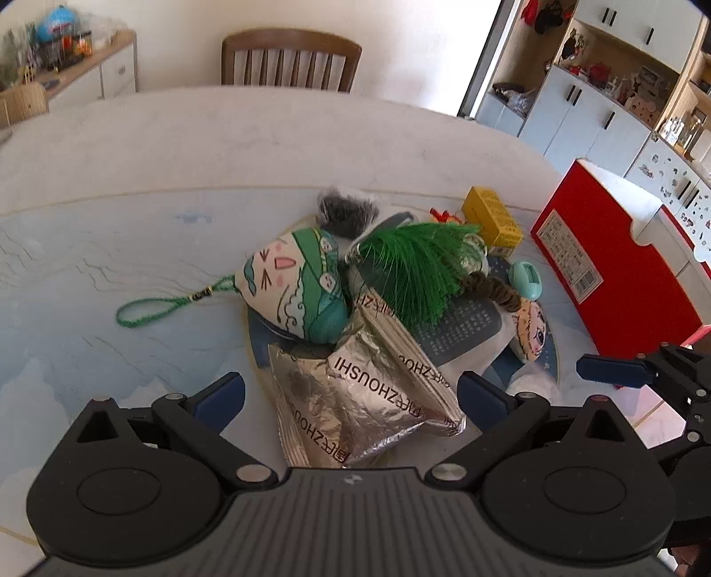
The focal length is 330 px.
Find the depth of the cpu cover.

not in view

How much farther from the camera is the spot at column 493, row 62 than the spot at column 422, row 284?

204.2 centimetres

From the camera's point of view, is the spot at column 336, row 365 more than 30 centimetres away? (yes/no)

no

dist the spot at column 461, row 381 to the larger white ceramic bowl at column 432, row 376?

no larger white ceramic bowl in view

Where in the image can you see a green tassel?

column 418, row 266

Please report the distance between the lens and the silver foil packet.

13.7 centimetres

